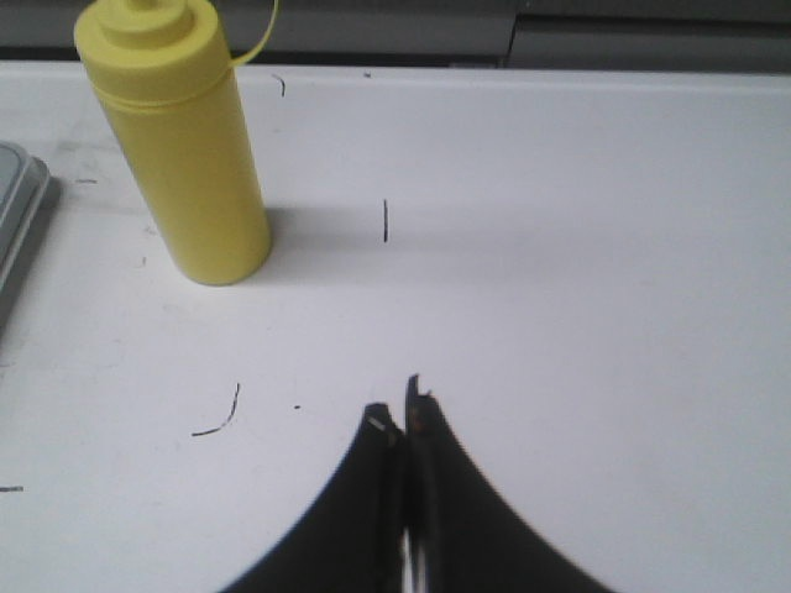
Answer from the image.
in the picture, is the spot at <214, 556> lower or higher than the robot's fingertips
lower
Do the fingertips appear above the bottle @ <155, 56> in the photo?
no
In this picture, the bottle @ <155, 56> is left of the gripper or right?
left
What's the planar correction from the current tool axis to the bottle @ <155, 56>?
left 100 mm and up 69 mm
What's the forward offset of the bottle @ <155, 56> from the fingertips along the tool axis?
166 mm
